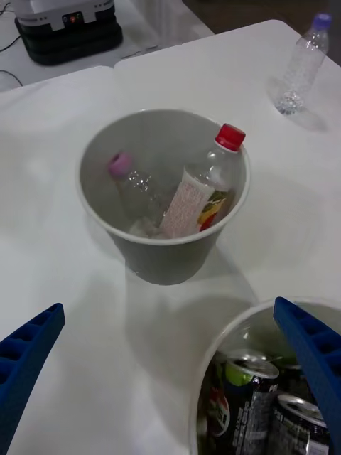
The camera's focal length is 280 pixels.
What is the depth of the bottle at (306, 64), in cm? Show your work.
Real size: about 6.1 cm
Edge pixels: (291, 58), (317, 69)
Apparent size = sqrt((317 - 291)^2 + (69 - 58)^2) = 28 px
Depth = focal length * real size / apparent size = 280 * 6.1 / 28 = 61.0 cm
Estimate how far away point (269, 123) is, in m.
0.687
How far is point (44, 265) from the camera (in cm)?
50.8
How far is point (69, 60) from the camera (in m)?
2.054
